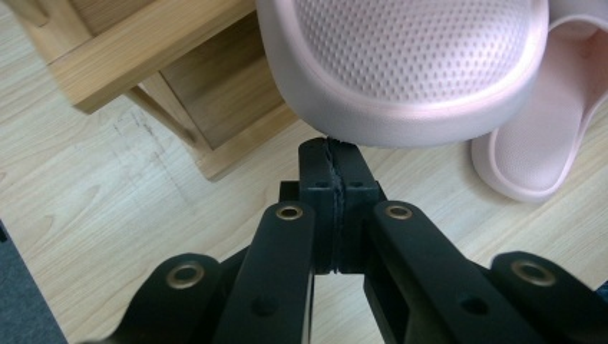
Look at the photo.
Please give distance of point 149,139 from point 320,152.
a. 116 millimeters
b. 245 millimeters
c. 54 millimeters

b

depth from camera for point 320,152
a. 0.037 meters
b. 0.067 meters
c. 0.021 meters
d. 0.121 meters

d

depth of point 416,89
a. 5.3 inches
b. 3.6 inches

b

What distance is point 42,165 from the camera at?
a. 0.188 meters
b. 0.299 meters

b

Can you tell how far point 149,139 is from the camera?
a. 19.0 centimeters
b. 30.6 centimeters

b

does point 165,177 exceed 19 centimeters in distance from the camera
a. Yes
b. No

a

